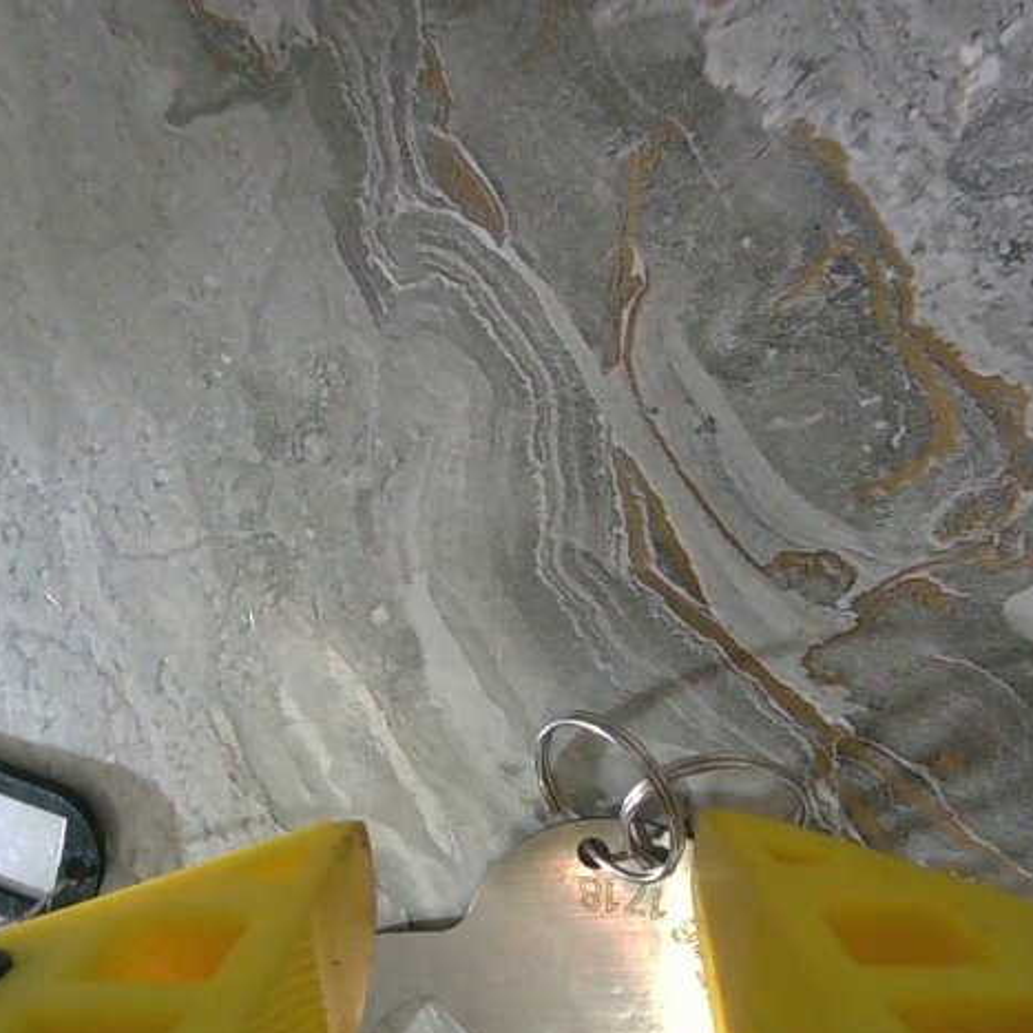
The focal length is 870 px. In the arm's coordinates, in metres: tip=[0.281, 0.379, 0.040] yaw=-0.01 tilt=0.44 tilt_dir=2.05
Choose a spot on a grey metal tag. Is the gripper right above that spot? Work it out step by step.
Grey metal tag: at (569, 961)
Going straight down, the gripper lands at: (568, 789)
Error right in the image ≈ -0.001 m
Error up in the image ≈ -0.025 m
Image right, in the arm's axes = (cos(yaw), sin(yaw)) = (cos(-0.01), sin(-0.01)) = (1.000, -0.010)
Image up, in the arm's axes = (-sin(yaw), cos(yaw)) = (0.010, 1.000)
Move = error right × image right + error up × image up = -0.001 × (1.000, -0.010) + (-0.025) × (0.010, 1.000) = (-0.001, -0.025) m
Target = tip + move = (0.281, 0.379) + (-0.001, -0.025) = (0.280, 0.354) m
Distance to move = √((-0.001)² + (-0.025)²) = 0.025 m
Lined up (within 0.02 m)? 0.025 ≥ 0.02, so no
